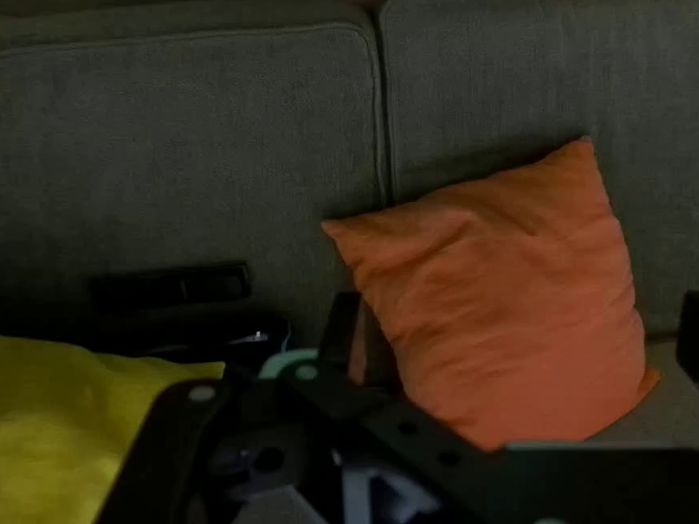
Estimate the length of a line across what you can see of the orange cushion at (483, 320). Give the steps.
True span ≈ 35.9 cm
Edge pixels: (393, 349), (631, 273)
Span in the image = √((631 − 393)² + (349 − 273)²) = 250 px
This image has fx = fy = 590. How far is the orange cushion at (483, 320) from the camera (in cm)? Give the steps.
Depth = focal length × true span ÷ span in the image = 590 × 35.9 ÷ 250 = 84.7 cm
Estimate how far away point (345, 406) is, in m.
0.104
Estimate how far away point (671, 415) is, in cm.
92.6
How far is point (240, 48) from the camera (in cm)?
69.9
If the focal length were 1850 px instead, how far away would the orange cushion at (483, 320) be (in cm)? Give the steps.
Depth = focal length × true span ÷ span in the image = 1850 × 35.9 ÷ 250 = 265.7 cm
